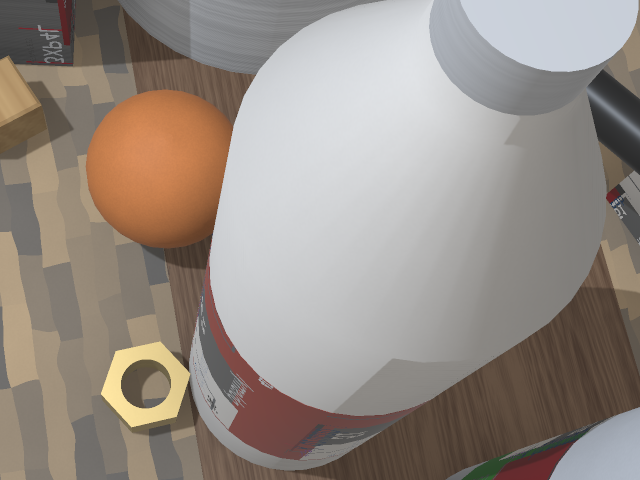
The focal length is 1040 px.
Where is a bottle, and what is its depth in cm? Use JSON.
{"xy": [397, 215], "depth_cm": 19.7}
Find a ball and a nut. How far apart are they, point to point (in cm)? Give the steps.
Ball: pixel (160, 167), depth ≈ 40.5 cm
Nut: pixel (133, 362), depth ≈ 42.8 cm
Gap across the image ≈ 8.0 cm
Depth gap = 42.8 - 40.5 = 2.3 cm
Total distance = sqrt(gap across the image^2 + depth gap^2) = sqrt(8.0^2 + 2.3^2) = 8.3 cm
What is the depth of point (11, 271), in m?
0.449
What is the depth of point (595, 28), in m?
0.162
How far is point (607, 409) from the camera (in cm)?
47.2
